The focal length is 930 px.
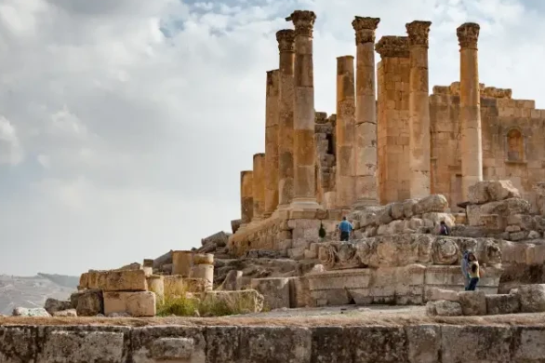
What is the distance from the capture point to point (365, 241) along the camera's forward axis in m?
17.2

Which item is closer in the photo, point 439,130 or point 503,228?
point 503,228

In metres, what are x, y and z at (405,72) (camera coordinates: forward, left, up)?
(32.95, -4.73, 3.90)

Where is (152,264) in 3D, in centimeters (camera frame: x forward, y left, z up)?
(3194, 412, -287)

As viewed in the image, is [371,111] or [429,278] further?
[371,111]

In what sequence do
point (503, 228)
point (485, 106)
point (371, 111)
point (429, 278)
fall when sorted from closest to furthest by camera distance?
point (429, 278) < point (503, 228) < point (371, 111) < point (485, 106)

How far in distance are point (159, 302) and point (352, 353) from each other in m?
9.80

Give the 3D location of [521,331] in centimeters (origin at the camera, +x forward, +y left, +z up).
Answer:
(837, -227, -137)

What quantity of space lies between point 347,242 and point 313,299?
1.30 meters

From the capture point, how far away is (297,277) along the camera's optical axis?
18658mm

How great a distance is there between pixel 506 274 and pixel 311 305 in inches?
146

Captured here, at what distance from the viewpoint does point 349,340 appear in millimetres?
8103

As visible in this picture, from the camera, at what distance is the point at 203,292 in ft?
59.3

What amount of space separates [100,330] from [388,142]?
83.5ft

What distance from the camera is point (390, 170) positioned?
106 ft

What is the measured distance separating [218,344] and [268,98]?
28225 mm

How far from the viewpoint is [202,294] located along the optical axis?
1774cm

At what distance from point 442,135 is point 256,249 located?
9.67 m

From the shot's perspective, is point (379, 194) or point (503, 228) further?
point (379, 194)

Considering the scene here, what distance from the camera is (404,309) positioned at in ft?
47.4

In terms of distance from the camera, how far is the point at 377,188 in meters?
30.3

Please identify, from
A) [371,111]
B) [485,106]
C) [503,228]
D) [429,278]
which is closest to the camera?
[429,278]

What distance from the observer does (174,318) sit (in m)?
8.51
